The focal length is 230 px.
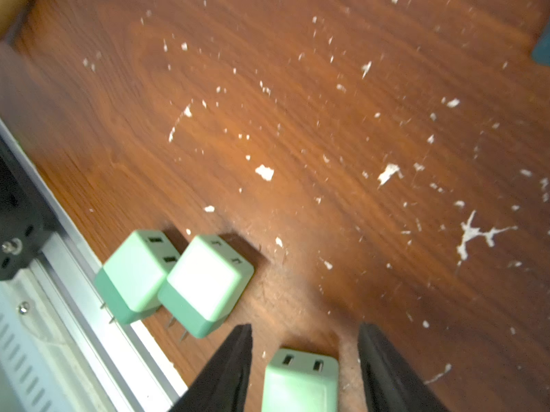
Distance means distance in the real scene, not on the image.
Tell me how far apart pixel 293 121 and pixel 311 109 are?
0.01 metres

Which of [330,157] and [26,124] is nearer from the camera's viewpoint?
[330,157]

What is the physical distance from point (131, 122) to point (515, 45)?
0.29 m

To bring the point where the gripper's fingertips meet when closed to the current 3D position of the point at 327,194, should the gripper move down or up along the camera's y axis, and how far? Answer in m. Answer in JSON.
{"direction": "up", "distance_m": 0.058}

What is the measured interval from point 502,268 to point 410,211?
0.185ft

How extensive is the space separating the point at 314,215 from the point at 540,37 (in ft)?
0.55

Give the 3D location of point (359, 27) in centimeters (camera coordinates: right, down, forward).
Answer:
(6.1, -12.0, 16.3)

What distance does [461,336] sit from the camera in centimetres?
12.5

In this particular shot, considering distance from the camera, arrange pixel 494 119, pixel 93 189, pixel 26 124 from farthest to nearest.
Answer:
pixel 26 124 > pixel 93 189 > pixel 494 119

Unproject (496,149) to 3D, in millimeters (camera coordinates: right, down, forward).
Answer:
(134, -32, 130)

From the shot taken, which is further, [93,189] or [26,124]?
[26,124]

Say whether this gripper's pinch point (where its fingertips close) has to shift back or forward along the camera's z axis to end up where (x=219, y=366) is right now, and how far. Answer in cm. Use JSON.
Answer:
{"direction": "back", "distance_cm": 2.4}

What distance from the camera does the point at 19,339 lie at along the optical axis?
0.729 feet

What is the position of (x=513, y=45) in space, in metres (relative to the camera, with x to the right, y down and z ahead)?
(0.149, -0.093, 0.133)

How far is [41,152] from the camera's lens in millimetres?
239

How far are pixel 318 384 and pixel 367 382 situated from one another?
4.6 cm

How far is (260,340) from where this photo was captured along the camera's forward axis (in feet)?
0.52

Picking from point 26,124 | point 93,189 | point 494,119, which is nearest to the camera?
point 494,119

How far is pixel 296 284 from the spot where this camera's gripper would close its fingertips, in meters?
0.06

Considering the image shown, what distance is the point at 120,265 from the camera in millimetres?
164

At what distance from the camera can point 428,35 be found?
0.15 meters

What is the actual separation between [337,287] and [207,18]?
22.8 centimetres

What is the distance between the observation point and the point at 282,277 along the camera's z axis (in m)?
0.16

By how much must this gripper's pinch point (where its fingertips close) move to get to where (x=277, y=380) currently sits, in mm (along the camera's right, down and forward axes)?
(-10, 37, 31)

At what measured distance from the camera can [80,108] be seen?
23.1 centimetres

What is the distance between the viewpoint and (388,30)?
157 mm
